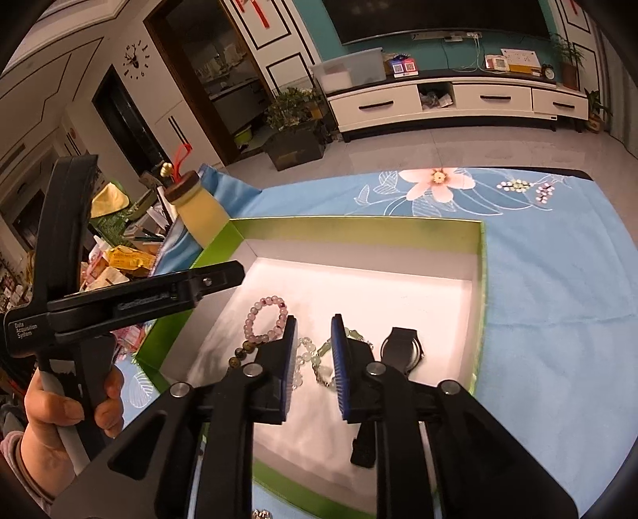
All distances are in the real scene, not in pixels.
Between point column 208, row 91 and point column 388, row 84, the distance is 289.7 centimetres.
The z-distance from the camera to point column 277, row 381 is 7.6 centimetres.
Looking through the camera, the black watch @ column 400, row 350 is about 15.8 centimetres away.
